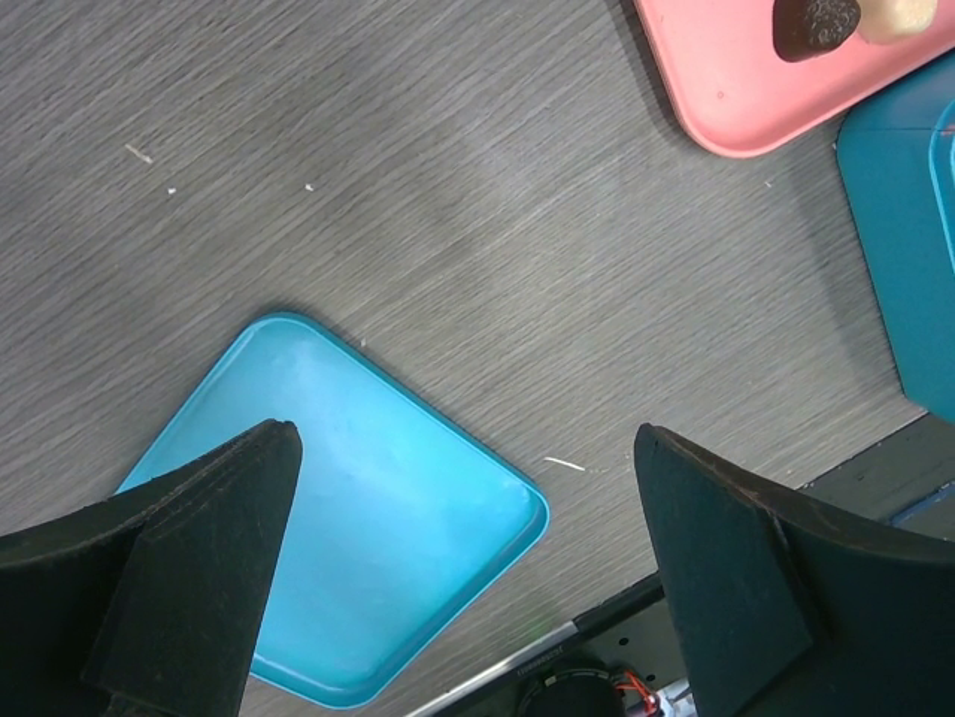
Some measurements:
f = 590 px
- Where does the teal tray at (x=409, y=519) sit, left or right, with respect to the gripper?
- The teal tray at (x=409, y=519)? left.
- Which way is the brown chocolate from the fingertips, left or right, and how far?
- 13.9cm right to line up with the brown chocolate.
- What is the distance that the fingertips are from the pink tray at (x=743, y=100)?
- About 20.6cm straight-line.
- If we only count the gripper's forward direction, how far is the teal tray at (x=409, y=519) from the fingertips?
- The teal tray at (x=409, y=519) is 5.4cm ahead.
- How far in the gripper's pointing direction does the brown chocolate lie beyond the fingertips?
- Still 16.9cm.
